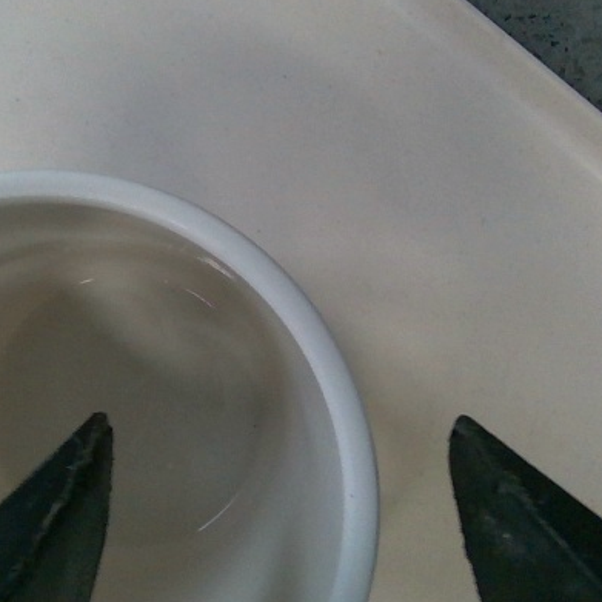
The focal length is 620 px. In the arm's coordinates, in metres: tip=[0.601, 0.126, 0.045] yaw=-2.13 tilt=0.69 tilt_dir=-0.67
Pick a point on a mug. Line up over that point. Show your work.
Mug: at (200, 319)
Spot straight below the gripper: (279, 432)
Offset right in the image ≈ -0.010 m
Offset up in the image ≈ 0.027 m
Image right, in the arm's axes = (cos(yaw), sin(yaw)) = (cos(-2.13), sin(-2.13)) = (-0.531, -0.848)
Image up, in the arm's axes = (-sin(yaw), cos(yaw)) = (0.848, -0.531)
Move = offset right * image right + offset up * image up = -0.010 * (-0.531, -0.848) + 0.027 * (0.848, -0.531) = (0.028, -0.006) m
Target = tip + move = (0.601, 0.126) + (0.028, -0.006) = (0.629, 0.120) m
Length of the move = sqrt(0.028^2 + (-0.006)^2) = 0.029 m
Lined up before moving (within 0.02 m)? 0.029 >= 0.02, so no
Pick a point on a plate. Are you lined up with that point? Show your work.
Plate: at (478, 227)
Spot straight below the gripper: (279, 432)
Offset right in the image ≈ 0.069 m
Offset up in the image ≈ 0.055 m
Image right, in the arm's axes = (cos(yaw), sin(yaw)) = (cos(-2.13), sin(-2.13)) = (-0.531, -0.848)
Image up, in the arm's axes = (-sin(yaw), cos(yaw)) = (0.848, -0.531)
Move = offset right * image right + offset up * image up = 0.069 * (-0.531, -0.848) + 0.055 * (0.848, -0.531) = (0.010, -0.088) m
Target = tip + move = (0.601, 0.126) + (0.010, -0.088) = (0.611, 0.038) m
Length of the move = sqrt(0.010^2 + (-0.088)^2) = 0.089 m
Lined up (within 0.02 m)? 0.089 >= 0.02, so no
